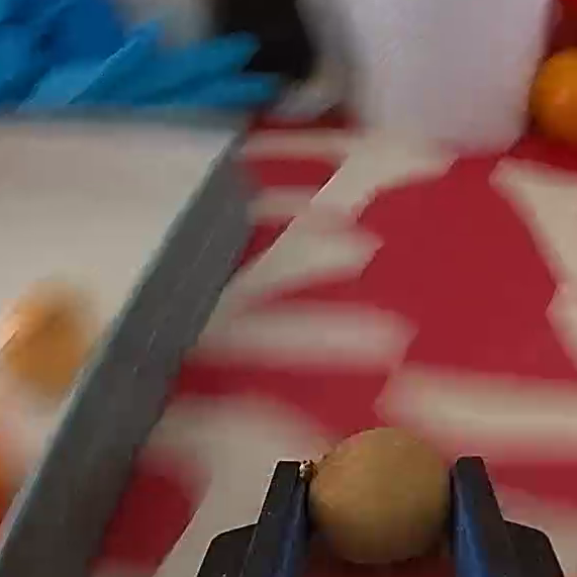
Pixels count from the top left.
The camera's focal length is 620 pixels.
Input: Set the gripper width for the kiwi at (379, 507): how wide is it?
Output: Approximately 2.4 centimeters
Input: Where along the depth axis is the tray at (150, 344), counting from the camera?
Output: Approximately 12.6 centimeters
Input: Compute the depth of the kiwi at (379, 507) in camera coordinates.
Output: Approximately 10.0 centimeters
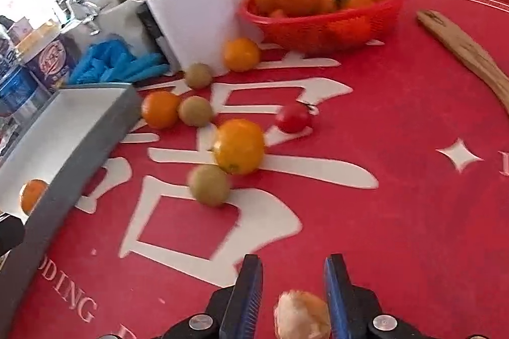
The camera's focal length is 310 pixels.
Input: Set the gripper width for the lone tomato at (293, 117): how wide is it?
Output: Approximately 2.5 centimeters
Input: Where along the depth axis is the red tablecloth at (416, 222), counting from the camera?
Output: Approximately 15.3 centimeters
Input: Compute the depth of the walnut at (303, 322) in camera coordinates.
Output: Approximately 10.9 centimeters
